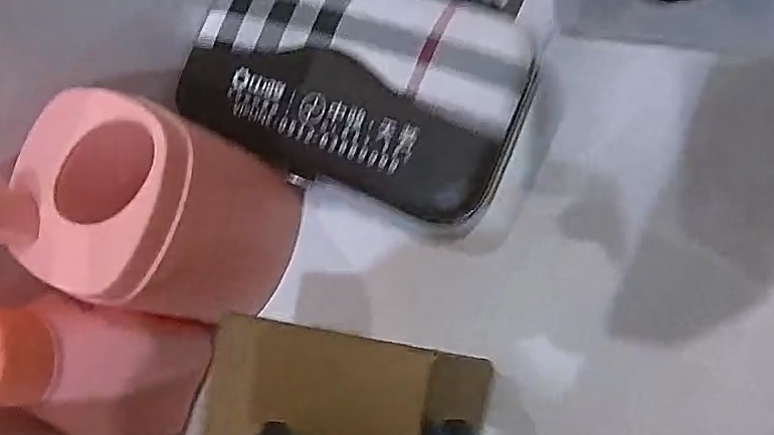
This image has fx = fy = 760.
Depth to the pink bottle at (105, 150), please.
=> About 16.1cm.
